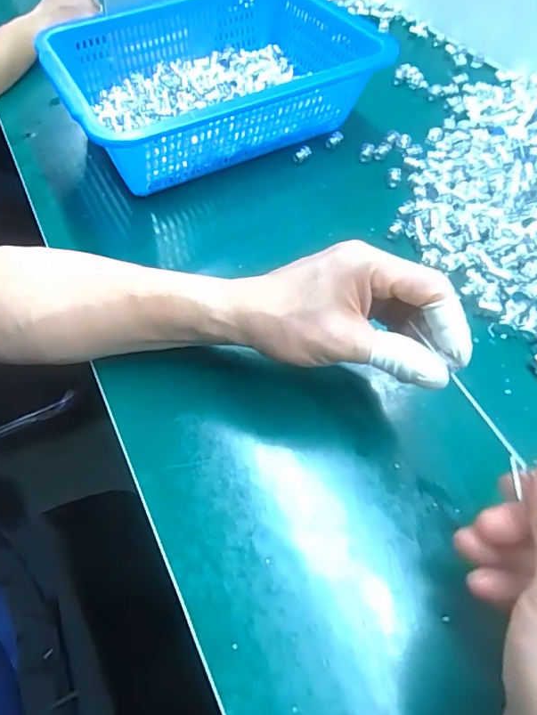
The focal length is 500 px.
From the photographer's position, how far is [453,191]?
0.46 m

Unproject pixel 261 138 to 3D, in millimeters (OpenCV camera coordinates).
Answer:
(-7, -215, 459)

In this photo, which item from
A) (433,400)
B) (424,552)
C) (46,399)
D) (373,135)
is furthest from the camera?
(46,399)

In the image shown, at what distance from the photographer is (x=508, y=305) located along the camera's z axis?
0.40 meters

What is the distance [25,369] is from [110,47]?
31.45 inches

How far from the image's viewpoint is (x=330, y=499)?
33.8cm

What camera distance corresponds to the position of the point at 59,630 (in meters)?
0.46

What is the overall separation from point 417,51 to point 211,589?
2.157 feet

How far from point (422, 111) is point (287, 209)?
0.20 metres

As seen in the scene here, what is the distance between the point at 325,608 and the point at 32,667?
274 mm

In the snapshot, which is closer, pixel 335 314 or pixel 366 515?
pixel 335 314

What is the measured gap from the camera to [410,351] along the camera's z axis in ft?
0.94

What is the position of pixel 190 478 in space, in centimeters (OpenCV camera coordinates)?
(-5.1, 7.2, 32.7)

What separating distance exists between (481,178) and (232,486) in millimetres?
349

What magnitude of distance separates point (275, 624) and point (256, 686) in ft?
0.09

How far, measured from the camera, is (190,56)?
52.7cm

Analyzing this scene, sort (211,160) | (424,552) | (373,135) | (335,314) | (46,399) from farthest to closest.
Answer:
(46,399) > (373,135) > (211,160) > (424,552) > (335,314)

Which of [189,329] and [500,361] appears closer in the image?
[189,329]

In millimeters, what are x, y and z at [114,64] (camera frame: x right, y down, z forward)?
(-169, -326, 487)

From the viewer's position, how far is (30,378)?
42.44 inches

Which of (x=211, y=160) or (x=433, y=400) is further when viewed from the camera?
(x=211, y=160)

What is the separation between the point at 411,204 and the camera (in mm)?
455

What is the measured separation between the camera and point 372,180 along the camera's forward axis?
0.49 meters
